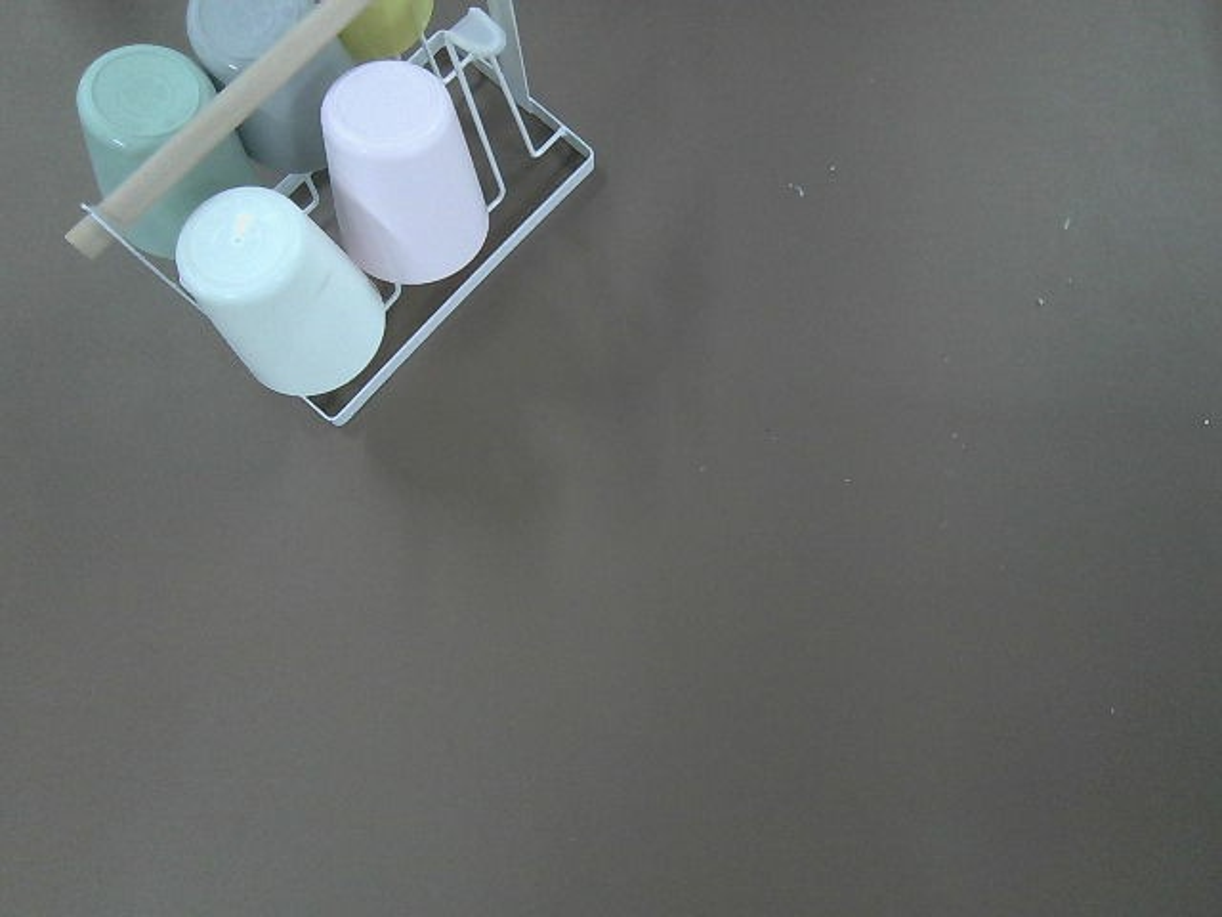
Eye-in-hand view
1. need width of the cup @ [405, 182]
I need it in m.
Around 0.064 metres, I'd say.
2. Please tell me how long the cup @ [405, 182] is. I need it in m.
close to 0.103 metres
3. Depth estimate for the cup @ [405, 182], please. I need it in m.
That's 0.398 metres.
